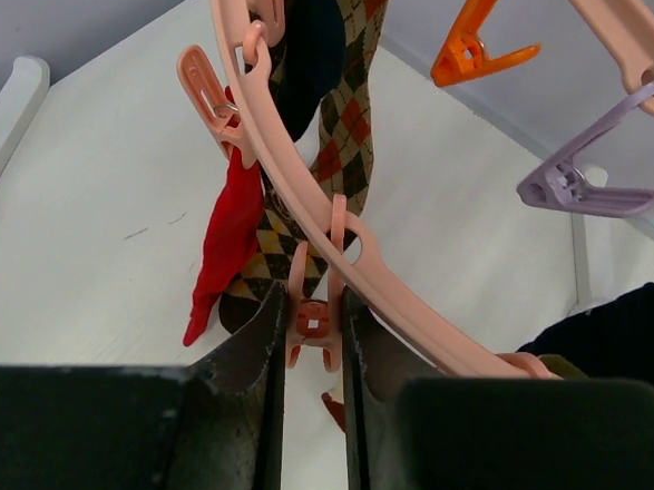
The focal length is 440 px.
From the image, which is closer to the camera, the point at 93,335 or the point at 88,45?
the point at 93,335

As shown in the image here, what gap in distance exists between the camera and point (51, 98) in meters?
0.455

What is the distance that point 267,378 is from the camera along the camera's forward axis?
78mm

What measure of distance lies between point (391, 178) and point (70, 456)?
462 mm

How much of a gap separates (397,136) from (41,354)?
410 millimetres

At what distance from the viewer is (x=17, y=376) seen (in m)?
0.033

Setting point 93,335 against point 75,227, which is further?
point 75,227

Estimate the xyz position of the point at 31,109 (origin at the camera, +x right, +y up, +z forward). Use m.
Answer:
(-0.301, 0.138, 0.437)

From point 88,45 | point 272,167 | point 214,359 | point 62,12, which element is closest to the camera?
point 214,359

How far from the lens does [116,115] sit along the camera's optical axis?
1.500 feet

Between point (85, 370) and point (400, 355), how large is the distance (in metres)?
0.061

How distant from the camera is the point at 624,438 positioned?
0.101 ft

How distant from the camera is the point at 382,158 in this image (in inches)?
19.02

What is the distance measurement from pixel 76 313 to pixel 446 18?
0.487 metres

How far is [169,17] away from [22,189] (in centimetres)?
26.5

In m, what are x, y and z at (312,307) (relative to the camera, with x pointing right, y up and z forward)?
(-0.004, -0.020, 0.137)

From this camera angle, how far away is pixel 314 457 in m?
0.369

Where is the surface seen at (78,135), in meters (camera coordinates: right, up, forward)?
(-0.256, 0.113, 0.444)

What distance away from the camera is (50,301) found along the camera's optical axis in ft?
1.259

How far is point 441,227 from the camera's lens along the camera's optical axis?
0.462 m

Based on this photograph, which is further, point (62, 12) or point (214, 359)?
point (62, 12)

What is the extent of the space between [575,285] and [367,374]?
18.19 inches

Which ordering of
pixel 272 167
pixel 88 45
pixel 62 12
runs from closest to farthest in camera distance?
pixel 272 167 < pixel 62 12 < pixel 88 45
